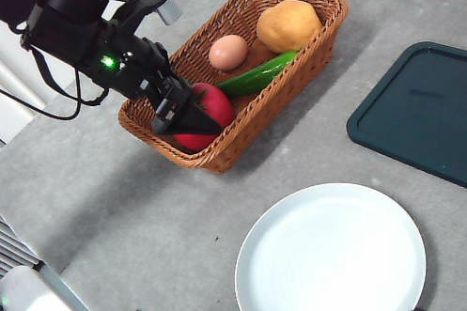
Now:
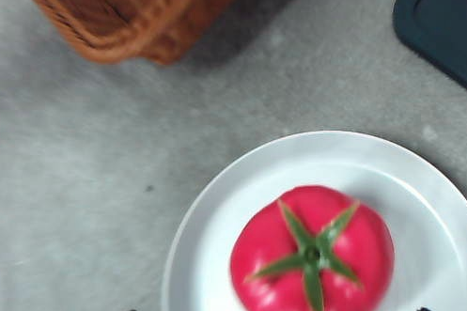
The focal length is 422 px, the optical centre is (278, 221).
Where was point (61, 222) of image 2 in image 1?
[160, 268]
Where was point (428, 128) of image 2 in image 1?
[374, 179]
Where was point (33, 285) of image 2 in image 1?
[143, 309]
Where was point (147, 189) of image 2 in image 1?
[216, 239]
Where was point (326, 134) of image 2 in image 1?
[319, 188]
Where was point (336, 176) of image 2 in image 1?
[328, 210]
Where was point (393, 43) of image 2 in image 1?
[349, 143]
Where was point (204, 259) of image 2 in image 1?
[255, 269]
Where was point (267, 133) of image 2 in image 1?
[285, 197]
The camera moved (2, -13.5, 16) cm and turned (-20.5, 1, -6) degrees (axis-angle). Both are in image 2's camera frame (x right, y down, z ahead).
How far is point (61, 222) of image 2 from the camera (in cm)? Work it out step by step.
Match in image 1: (160, 268)
Lens distortion: small
With the camera's turn undone = (160, 268) rotated by (20.5, -1, 6) degrees = (152, 101)
Disparity in y = 101 - 222 = -121 px
Pixels from centre = 101 - 221 = -120 px
Depth = (focal length · move down - pixels from centre · move ahead) / disparity = (422 · (-13.5) - (-120) · 16) / (-121) = (-5697 - (-1920)) / (-121) = -3777 / (-121) = 31.2 cm
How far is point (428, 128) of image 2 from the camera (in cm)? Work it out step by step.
Match in image 1: (374, 179)
Lens distortion: small
With the camera's turn undone = (374, 179) rotated by (20.5, -1, 6) degrees = (388, 26)
Disparity in y = 26 - 128 = -102 px
Pixels from centre = 26 - 221 = -195 px
Depth = (focal length · move down - pixels from centre · move ahead) / disparity = (422 · (-13.5) - (-195) · 16) / (-102) = (-5697 - (-3120)) / (-102) = -2577 / (-102) = 25.3 cm
